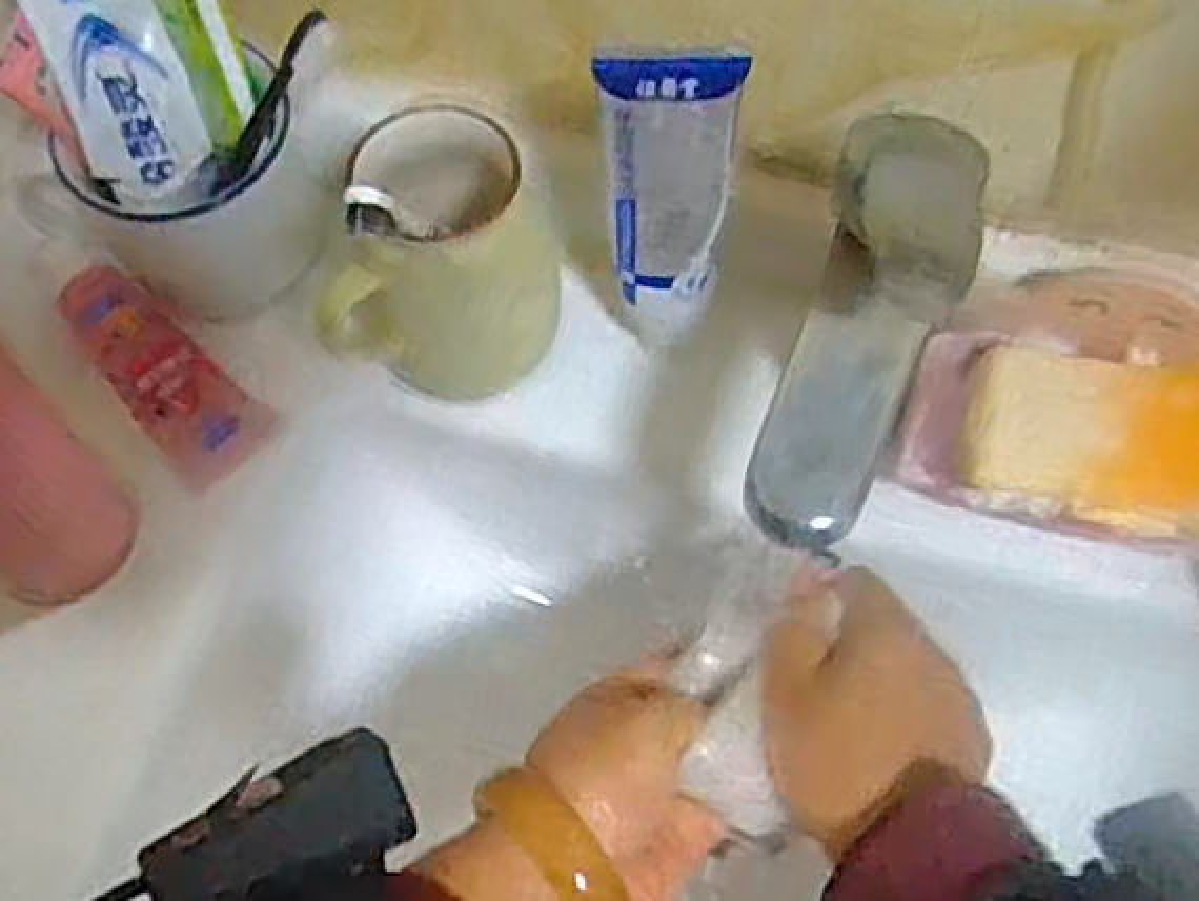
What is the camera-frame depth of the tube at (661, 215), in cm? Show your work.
Edges: (672, 50), (670, 343)
Real size parallel to the image plane ≈ 11.1 cm
Apparent size = √((672 - 670)² + (343 - 50)²) = 293 px
Focal length ≈ 1220 px
Distance from the camera = focal length · real size / apparent size = 1220 · 11.1 / 293 = 46.2 cm
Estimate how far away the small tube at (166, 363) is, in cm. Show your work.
Edges: (65, 283), (242, 461)
Real size parallel to the image plane ≈ 11.0 cm
Apparent size = √((242 - 65)² + (461 - 283)²) = 251 px
Distance from the camera = focal length · real size / apparent size = 1220 · 11.0 / 251 = 53.5 cm
